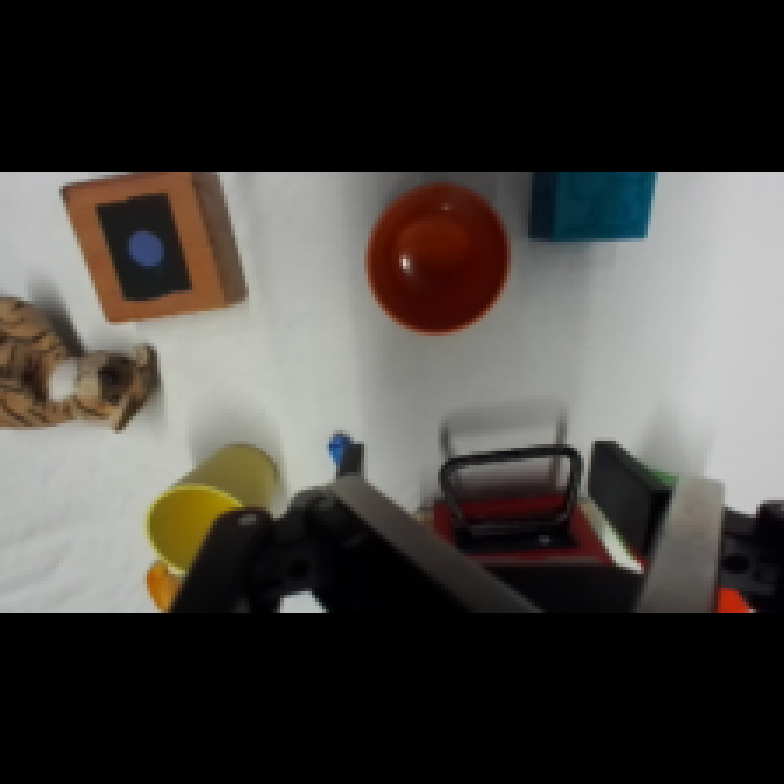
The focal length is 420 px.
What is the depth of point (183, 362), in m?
0.33
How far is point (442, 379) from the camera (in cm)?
32.6
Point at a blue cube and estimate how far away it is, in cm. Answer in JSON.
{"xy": [568, 204], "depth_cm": 24.0}
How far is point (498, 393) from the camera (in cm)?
32.8
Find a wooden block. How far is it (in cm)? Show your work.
Pixel: (152, 243)
Edges: (85, 256), (233, 232)
Apparent size = sqrt((233 - 85)^2 + (256 - 232)^2) = 150 px
Real size ≈ 9.3 cm
Depth = focal length * real size / apparent size = 420 * 9.3 / 150 = 26.0 cm
